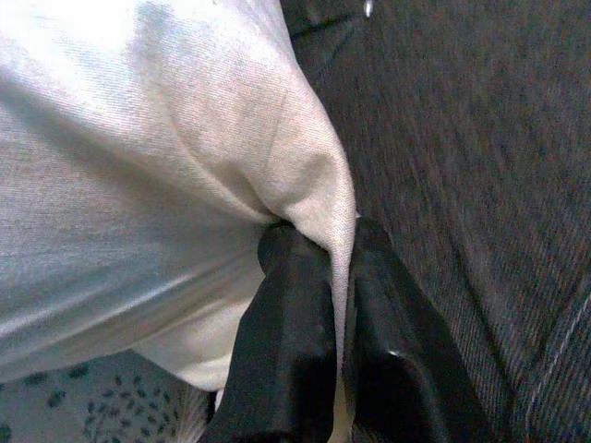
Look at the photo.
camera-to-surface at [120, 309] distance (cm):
10
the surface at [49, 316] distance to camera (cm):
8
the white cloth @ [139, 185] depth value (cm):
8
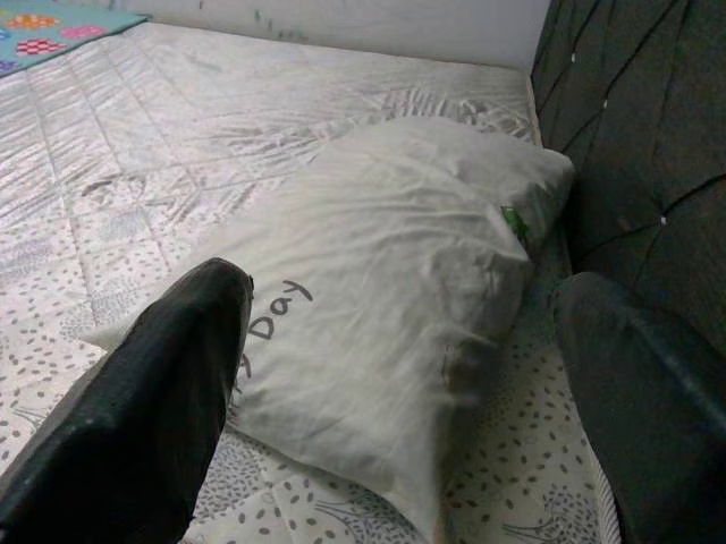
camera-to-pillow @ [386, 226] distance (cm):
44
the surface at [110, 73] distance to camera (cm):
112
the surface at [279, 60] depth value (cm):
127
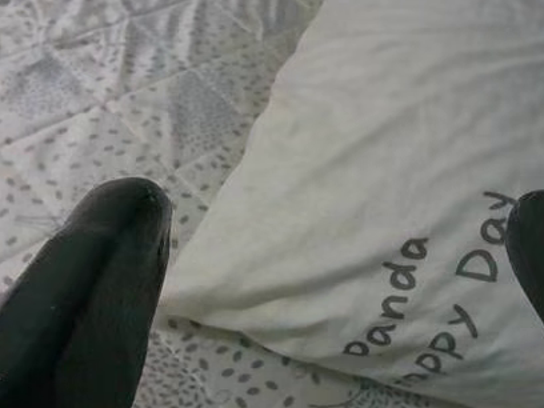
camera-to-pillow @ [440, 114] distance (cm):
35
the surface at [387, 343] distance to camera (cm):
32
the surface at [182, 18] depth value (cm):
60
